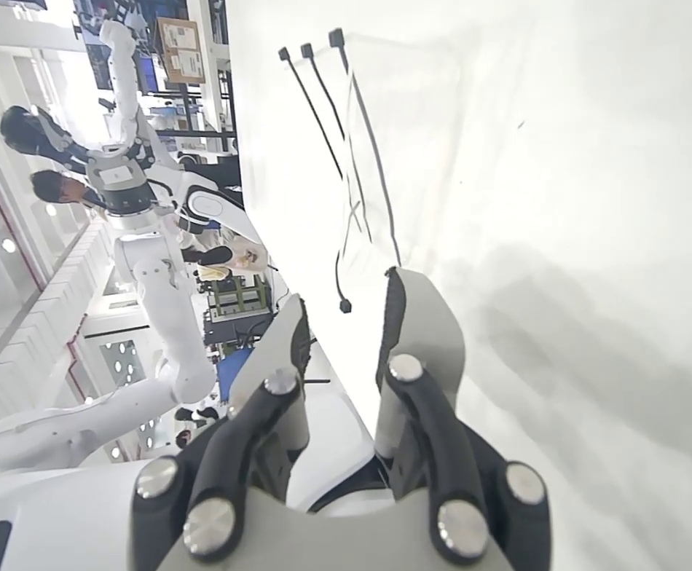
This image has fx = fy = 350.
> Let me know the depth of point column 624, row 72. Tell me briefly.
The estimated depth of point column 624, row 72 from the camera is 7.8 centimeters.
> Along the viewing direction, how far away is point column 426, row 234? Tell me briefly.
Relative to the camera, point column 426, row 234 sits at a depth of 15.5 centimeters.
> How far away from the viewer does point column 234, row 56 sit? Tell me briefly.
The range from the camera to point column 234, row 56 is 56.7 centimeters.
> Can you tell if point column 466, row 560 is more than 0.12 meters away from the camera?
No.
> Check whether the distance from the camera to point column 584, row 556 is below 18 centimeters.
Yes.
